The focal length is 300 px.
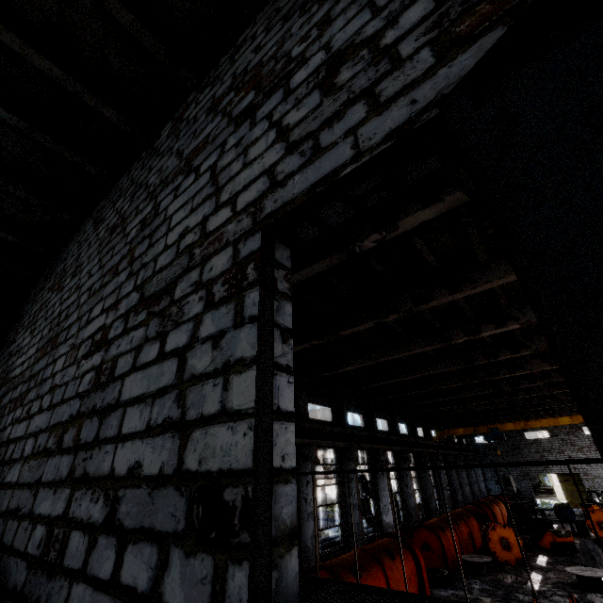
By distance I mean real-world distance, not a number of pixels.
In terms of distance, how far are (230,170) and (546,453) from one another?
54342 millimetres

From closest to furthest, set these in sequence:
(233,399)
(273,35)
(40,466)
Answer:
1. (233,399)
2. (40,466)
3. (273,35)

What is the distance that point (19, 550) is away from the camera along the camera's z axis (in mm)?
2580

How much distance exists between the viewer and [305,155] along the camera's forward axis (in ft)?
6.59

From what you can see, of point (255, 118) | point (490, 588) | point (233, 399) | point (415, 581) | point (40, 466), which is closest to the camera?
point (233, 399)

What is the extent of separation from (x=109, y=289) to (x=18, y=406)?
2.69m

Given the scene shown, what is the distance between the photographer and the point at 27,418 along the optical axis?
3977mm

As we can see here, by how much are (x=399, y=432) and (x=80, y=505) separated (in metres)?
28.6

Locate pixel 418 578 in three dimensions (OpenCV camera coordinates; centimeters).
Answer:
(528, 1249, 1357)

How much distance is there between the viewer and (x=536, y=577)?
1568 cm

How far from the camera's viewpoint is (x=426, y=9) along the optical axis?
1.76 meters

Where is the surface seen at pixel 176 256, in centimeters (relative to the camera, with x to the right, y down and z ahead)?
(-115, -41, 279)

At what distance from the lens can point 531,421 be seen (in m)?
29.4

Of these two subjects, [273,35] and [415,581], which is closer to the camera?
[273,35]

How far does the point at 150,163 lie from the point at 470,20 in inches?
196

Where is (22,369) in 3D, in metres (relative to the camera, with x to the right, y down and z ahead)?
(-5.05, 1.24, 5.45)

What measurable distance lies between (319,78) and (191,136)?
94.8 inches

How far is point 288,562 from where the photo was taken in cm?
131

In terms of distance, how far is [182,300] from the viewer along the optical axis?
2.38 metres

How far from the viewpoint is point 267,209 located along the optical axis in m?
2.07

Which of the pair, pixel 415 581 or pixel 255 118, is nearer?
pixel 255 118

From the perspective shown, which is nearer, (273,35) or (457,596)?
(273,35)

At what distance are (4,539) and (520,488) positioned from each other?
5444 centimetres
